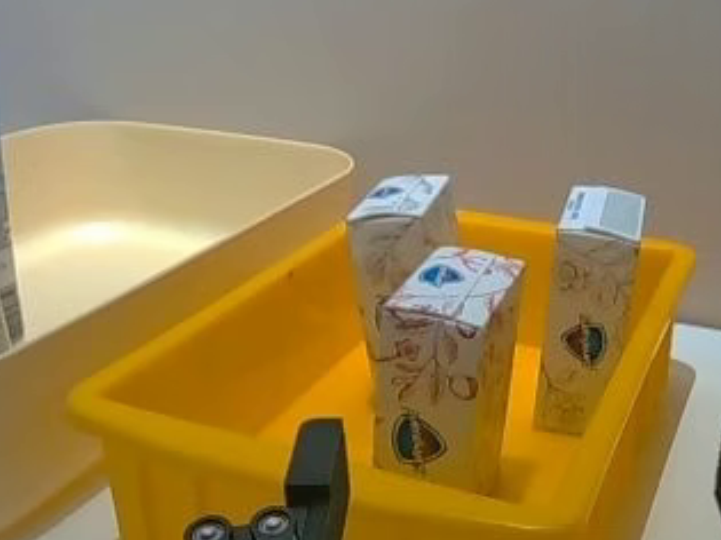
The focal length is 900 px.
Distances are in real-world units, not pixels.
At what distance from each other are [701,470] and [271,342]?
0.20 metres

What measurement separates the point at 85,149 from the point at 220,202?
108mm

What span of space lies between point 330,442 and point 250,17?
0.46m

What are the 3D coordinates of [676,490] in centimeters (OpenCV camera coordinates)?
(13.5, 9.4, 36.9)

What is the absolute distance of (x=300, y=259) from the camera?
431 mm

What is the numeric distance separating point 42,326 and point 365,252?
24.4 centimetres

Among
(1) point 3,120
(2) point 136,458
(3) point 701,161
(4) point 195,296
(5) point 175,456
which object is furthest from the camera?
(1) point 3,120

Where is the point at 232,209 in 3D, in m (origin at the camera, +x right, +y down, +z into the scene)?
(-0.085, -0.041, 0.629)

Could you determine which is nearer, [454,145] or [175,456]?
[175,456]

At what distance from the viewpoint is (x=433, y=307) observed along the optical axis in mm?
296

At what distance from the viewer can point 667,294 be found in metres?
0.38

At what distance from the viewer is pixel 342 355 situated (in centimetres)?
48.0

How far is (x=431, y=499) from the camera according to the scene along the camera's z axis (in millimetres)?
252

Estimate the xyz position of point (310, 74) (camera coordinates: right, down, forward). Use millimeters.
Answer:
(-30, -123, 577)

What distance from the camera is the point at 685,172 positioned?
485 mm

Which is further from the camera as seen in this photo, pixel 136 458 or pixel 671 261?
pixel 671 261

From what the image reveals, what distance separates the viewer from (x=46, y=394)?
0.35 metres

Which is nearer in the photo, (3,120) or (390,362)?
(390,362)

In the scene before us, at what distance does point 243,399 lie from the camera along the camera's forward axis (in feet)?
1.32

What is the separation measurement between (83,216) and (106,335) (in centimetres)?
31.9

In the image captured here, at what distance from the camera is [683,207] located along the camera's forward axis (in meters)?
0.49

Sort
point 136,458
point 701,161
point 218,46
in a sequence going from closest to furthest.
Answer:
point 136,458, point 701,161, point 218,46

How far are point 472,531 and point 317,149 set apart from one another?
37.3 centimetres
